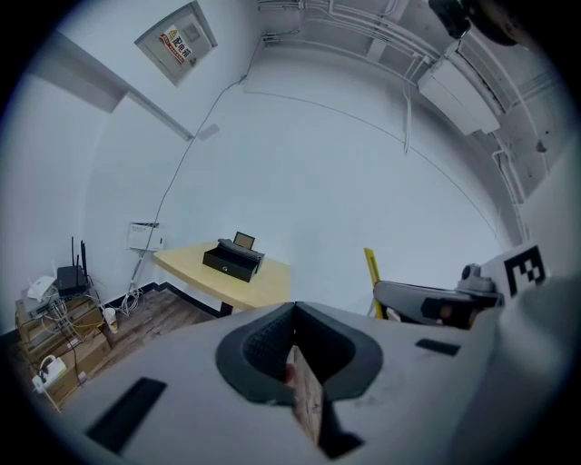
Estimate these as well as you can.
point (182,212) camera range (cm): 100
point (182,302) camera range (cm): 101
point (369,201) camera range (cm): 99
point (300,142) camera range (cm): 97
